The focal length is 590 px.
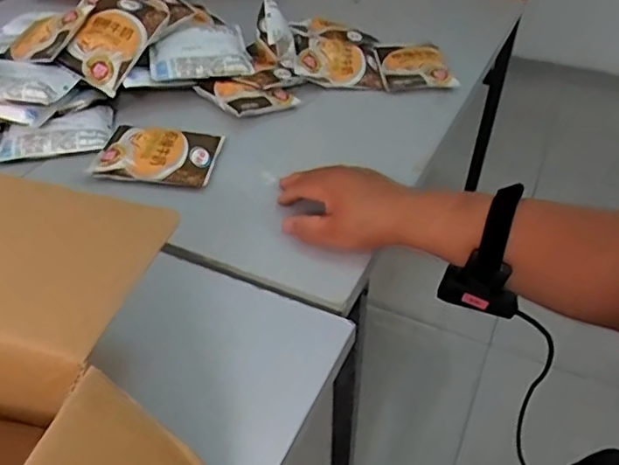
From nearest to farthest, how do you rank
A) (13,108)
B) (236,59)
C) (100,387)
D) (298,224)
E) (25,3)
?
(100,387), (298,224), (13,108), (236,59), (25,3)

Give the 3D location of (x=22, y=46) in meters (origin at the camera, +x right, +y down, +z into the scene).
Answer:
(-0.370, -0.239, 0.753)

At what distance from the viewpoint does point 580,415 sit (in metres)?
0.930

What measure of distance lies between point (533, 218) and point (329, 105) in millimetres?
393

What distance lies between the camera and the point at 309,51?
2.681 feet

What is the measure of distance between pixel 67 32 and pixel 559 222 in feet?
2.014

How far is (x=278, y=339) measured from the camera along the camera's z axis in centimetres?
51.6

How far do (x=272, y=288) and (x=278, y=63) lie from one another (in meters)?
0.402

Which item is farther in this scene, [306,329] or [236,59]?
[236,59]

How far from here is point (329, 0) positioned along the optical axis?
112.7cm

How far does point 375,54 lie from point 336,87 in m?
0.106

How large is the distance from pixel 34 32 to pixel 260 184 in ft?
1.257

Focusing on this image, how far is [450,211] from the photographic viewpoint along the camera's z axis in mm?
494

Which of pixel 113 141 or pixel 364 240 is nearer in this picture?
pixel 364 240

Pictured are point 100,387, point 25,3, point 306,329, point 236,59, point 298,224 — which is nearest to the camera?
point 100,387

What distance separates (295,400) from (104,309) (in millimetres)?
202

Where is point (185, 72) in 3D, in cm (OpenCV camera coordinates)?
(-15.9, -20.5, 75.4)

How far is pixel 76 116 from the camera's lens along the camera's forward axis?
0.723 meters

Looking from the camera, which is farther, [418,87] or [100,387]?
[418,87]

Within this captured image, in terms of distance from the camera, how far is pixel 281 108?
764 mm

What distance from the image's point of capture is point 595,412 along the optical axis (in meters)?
0.921

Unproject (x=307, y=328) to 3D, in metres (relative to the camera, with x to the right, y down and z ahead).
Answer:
(-0.002, 0.083, 0.510)

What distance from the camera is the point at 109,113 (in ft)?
2.484
